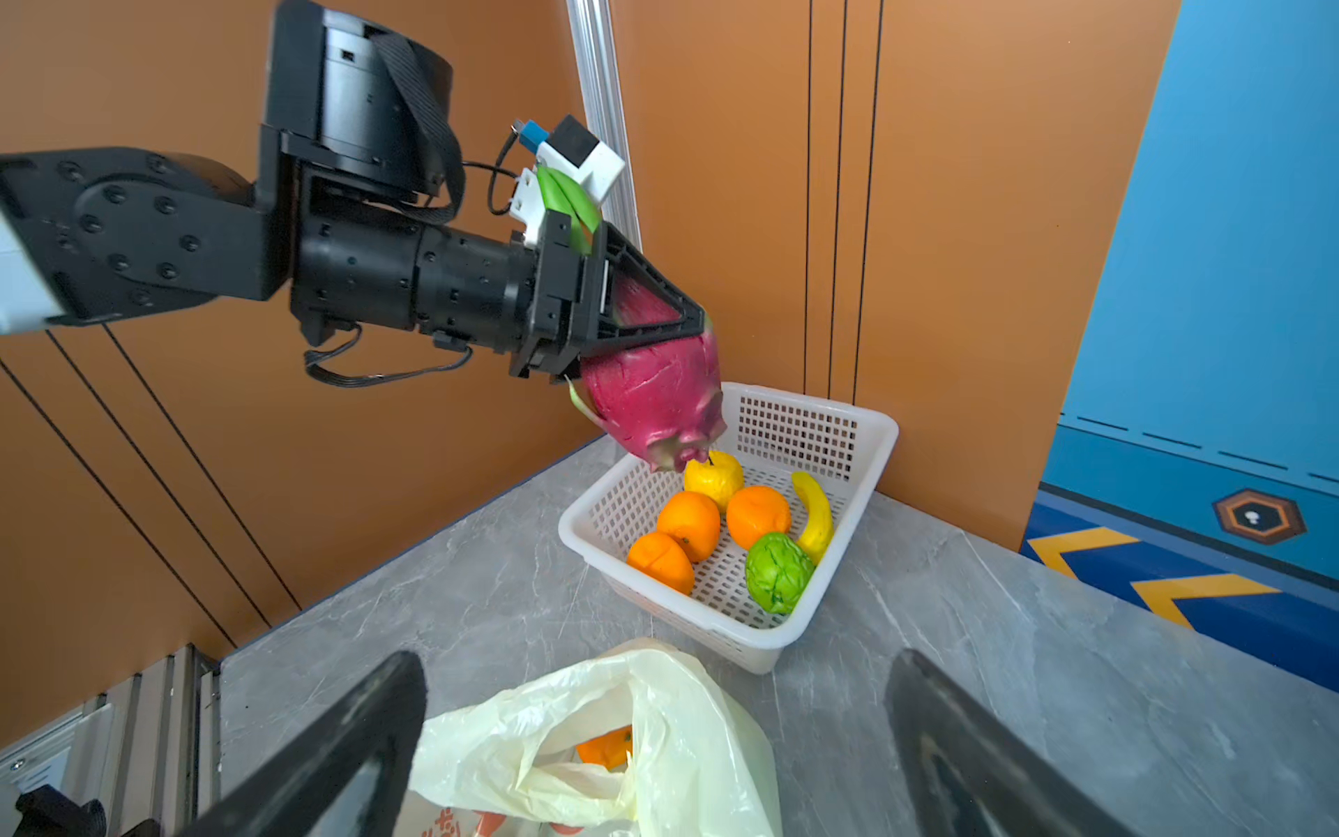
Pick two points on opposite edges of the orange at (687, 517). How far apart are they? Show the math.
Actual size: about 7.0 cm
Edge pixels: (669, 501), (717, 543)
Apparent size = sqrt((717 - 669)^2 + (543 - 501)^2) = 64 px
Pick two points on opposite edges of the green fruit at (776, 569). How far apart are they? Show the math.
Actual size: about 6.7 cm
Edge pixels: (758, 603), (792, 541)
Apparent size = sqrt((792 - 758)^2 + (603 - 541)^2) = 71 px
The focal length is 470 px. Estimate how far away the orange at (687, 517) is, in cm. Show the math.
Distance = focal length * actual size / apparent size = 470 * 7.0 / 64 = 51.4 cm
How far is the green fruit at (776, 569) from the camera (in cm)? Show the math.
Distance = focal length * actual size / apparent size = 470 * 6.7 / 71 = 44.4 cm
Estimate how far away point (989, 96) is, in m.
0.41
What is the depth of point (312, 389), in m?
0.58
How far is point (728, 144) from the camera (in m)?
0.61
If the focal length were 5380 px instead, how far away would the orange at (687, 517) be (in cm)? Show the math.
Distance = focal length * actual size / apparent size = 5380 * 7.0 / 64 = 588.4 cm
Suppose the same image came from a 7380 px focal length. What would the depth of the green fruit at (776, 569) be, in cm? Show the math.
Distance = focal length * actual size / apparent size = 7380 * 6.7 / 71 = 696.4 cm
